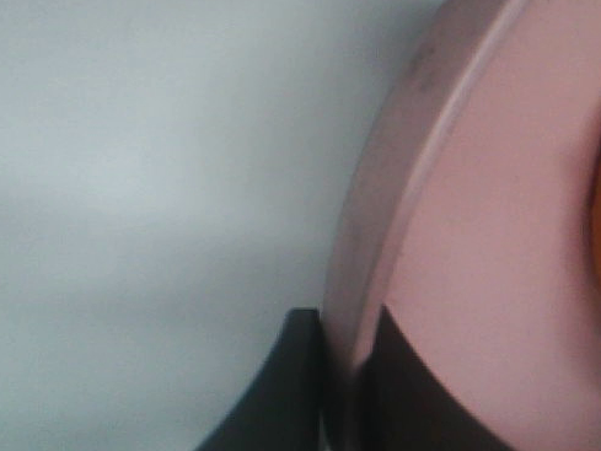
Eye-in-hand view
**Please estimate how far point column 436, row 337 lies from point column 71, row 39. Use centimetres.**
My estimate is 12.8 centimetres.

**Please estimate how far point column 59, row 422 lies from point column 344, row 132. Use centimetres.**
My estimate is 13.8 centimetres.

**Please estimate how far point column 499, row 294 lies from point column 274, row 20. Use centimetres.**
My estimate is 12.1 centimetres.

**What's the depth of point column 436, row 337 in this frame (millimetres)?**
Its depth is about 130 millimetres.

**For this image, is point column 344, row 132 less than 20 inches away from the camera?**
yes

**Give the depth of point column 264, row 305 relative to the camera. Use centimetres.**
Approximately 23.5 centimetres.

